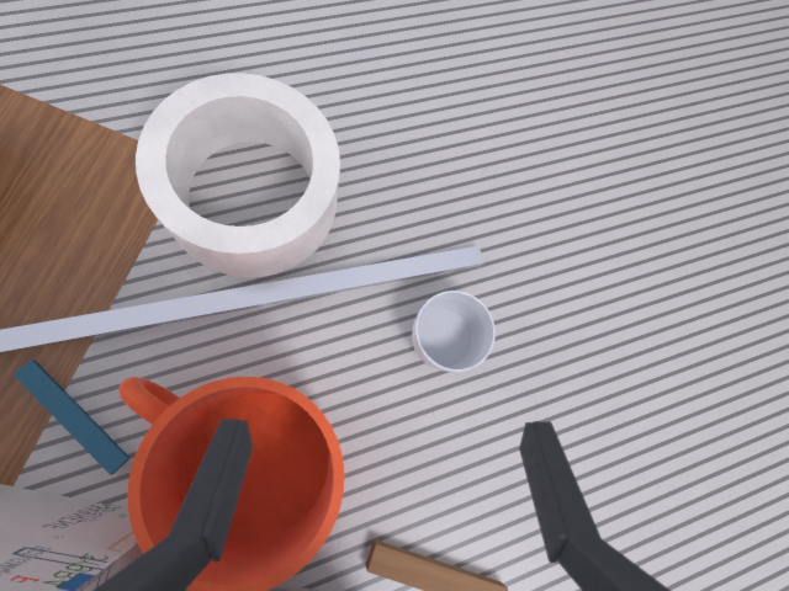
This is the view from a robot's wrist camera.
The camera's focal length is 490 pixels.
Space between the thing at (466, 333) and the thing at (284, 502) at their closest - 0.06 m
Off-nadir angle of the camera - 16°
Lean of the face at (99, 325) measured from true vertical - 89°
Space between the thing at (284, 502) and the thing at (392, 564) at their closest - 0.03 m
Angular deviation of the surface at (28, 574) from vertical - 0°
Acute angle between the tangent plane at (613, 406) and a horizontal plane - 0°
